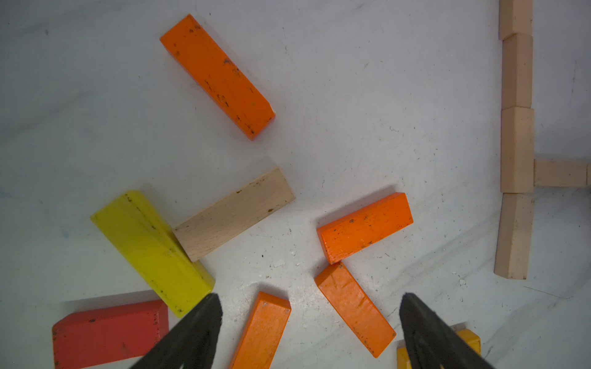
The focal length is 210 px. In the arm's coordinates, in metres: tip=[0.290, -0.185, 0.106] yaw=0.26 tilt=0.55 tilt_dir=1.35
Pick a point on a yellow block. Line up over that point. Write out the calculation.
Yellow block: at (150, 249)
Where the gripper would land: (277, 248)
Gap right in the picture ≈ -0.091 m
Gap up in the picture ≈ 0.011 m
Picture right, in the arm's axes = (cos(yaw), sin(yaw)) = (cos(0.26), sin(0.26)) = (0.966, 0.257)
Picture up, in the arm's axes = (-sin(yaw), cos(yaw)) = (-0.257, 0.966)
Move = gap right * picture right + gap up * picture up = -0.091 * (0.966, 0.257) + 0.011 * (-0.257, 0.966) = (-0.091, -0.013) m
Goal = tip + move = (0.290, -0.185) + (-0.091, -0.013) = (0.199, -0.198) m
Length of the move = sqrt((-0.091)^2 + (-0.013)^2) = 0.092 m
Lined up before the move (within 0.02 m)? 0.092 >= 0.02, so no
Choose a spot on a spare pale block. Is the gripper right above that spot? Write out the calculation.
Spare pale block: at (235, 214)
Where the gripper would land: (277, 248)
Gap right in the picture ≈ -0.034 m
Gap up in the picture ≈ 0.031 m
Picture right, in the arm's axes = (cos(yaw), sin(yaw)) = (cos(0.26), sin(0.26)) = (0.966, 0.257)
Picture up, in the arm's axes = (-sin(yaw), cos(yaw)) = (-0.257, 0.966)
Move = gap right * picture right + gap up * picture up = -0.034 * (0.966, 0.257) + 0.031 * (-0.257, 0.966) = (-0.041, 0.021) m
Goal = tip + move = (0.290, -0.185) + (-0.041, 0.021) = (0.249, -0.164) m
Length of the move = sqrt((-0.041)^2 + 0.021^2) = 0.046 m
Lined up (within 0.02 m)? 0.046 >= 0.02, so no
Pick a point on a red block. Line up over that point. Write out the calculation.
Red block: at (108, 332)
Where the gripper would land: (277, 248)
Gap right in the picture ≈ -0.116 m
Gap up in the picture ≈ -0.040 m
Picture right, in the arm's axes = (cos(yaw), sin(yaw)) = (cos(0.26), sin(0.26)) = (0.966, 0.257)
Picture up, in the arm's axes = (-sin(yaw), cos(yaw)) = (-0.257, 0.966)
Move = gap right * picture right + gap up * picture up = -0.116 * (0.966, 0.257) + (-0.040) * (-0.257, 0.966) = (-0.102, -0.068) m
Goal = tip + move = (0.290, -0.185) + (-0.102, -0.068) = (0.188, -0.253) m
Length of the move = sqrt((-0.102)^2 + (-0.068)^2) = 0.123 m
Lined up before the move (within 0.02 m)? 0.123 >= 0.02, so no
